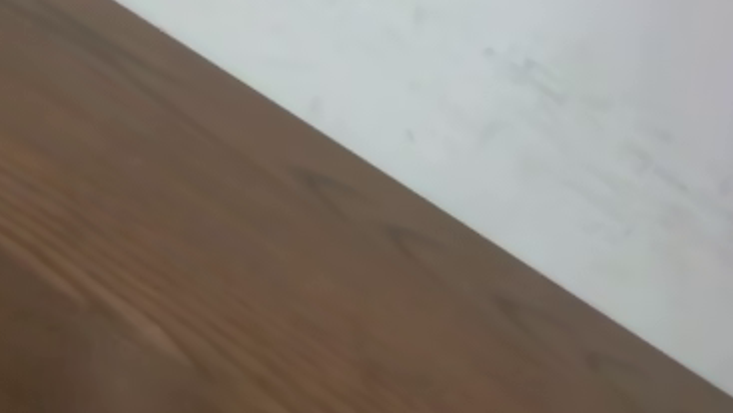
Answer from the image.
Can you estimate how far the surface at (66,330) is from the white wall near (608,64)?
approximately 48.0 centimetres
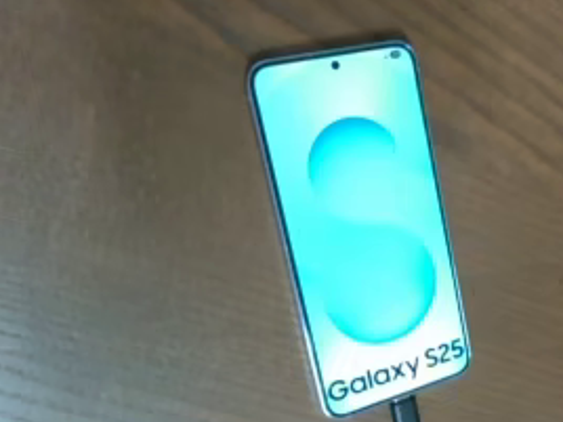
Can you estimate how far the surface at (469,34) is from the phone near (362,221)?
approximately 9.8 centimetres
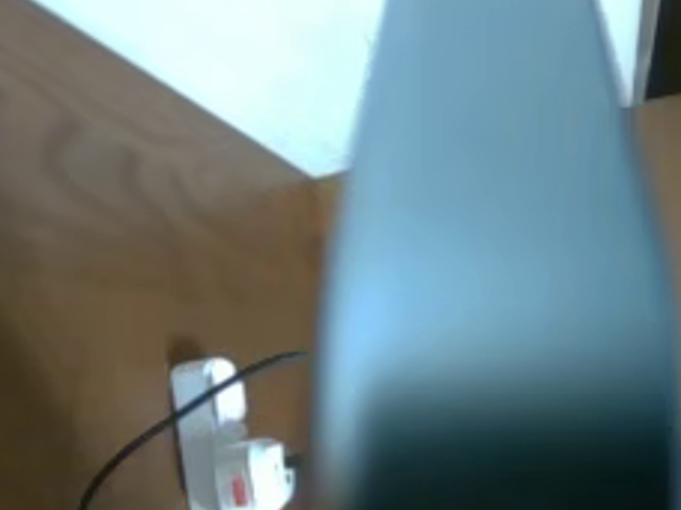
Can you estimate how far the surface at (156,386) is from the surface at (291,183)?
approximately 42.9 centimetres
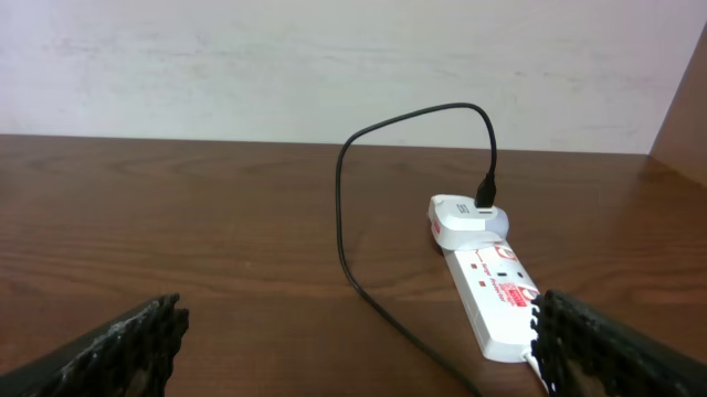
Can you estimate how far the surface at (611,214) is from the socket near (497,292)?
approximately 28.1 centimetres
